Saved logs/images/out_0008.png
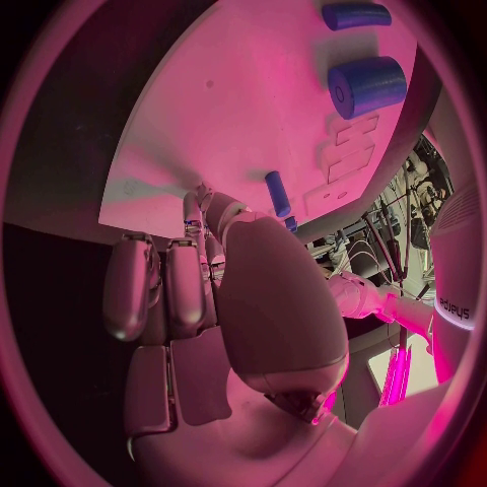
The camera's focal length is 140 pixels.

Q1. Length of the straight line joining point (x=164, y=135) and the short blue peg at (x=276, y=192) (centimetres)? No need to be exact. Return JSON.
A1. {"value_cm": 11}

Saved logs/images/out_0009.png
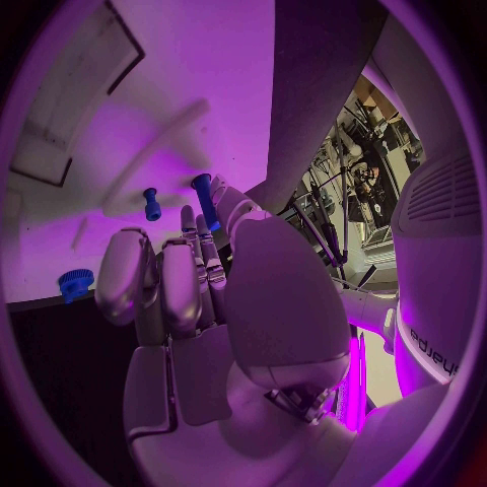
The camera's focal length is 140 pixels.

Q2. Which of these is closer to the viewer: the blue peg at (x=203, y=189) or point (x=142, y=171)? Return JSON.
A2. {"value": "point (x=142, y=171)"}

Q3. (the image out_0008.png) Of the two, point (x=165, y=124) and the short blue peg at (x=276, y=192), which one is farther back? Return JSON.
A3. {"value": "short blue peg at (x=276, y=192)"}

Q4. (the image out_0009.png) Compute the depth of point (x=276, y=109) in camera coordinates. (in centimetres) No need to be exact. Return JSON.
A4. {"value_cm": 10}

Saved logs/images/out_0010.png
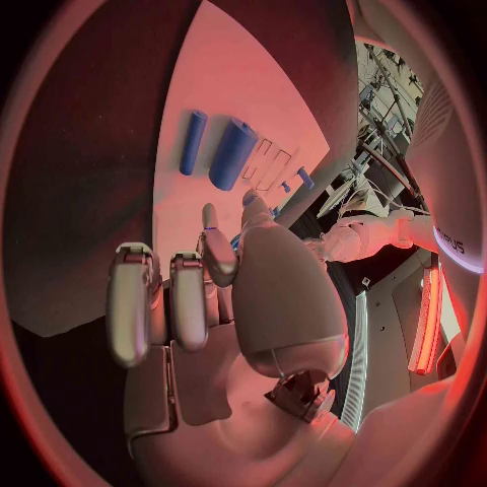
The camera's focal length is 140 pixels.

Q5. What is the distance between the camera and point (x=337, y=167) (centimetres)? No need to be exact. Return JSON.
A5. {"value_cm": 47}

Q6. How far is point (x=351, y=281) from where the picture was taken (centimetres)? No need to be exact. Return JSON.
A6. {"value_cm": 225}

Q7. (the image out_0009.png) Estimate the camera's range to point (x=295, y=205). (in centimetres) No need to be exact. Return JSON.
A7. {"value_cm": 57}

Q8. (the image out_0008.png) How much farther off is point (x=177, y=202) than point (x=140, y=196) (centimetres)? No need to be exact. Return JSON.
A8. {"value_cm": 3}

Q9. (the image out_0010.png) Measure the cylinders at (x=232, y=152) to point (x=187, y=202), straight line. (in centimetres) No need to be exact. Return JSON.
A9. {"value_cm": 9}

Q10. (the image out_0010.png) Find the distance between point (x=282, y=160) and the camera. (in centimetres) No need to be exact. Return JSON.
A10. {"value_cm": 19}

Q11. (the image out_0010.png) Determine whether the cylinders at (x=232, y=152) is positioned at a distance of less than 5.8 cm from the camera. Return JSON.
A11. {"value": false}

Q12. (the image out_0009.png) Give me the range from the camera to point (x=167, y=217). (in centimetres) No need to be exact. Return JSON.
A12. {"value_cm": 15}

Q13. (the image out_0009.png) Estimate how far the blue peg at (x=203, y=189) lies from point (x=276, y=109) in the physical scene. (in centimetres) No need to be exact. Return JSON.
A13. {"value_cm": 9}

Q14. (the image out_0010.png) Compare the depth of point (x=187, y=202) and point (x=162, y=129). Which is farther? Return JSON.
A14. {"value": "point (x=187, y=202)"}

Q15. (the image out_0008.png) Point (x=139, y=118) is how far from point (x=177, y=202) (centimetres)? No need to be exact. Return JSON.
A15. {"value_cm": 10}

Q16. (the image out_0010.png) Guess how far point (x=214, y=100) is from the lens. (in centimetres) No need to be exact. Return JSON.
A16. {"value_cm": 10}

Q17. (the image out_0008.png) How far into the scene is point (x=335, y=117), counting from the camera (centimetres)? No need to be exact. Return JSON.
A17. {"value_cm": 9}

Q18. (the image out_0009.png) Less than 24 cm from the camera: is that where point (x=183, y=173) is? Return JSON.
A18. {"value": true}

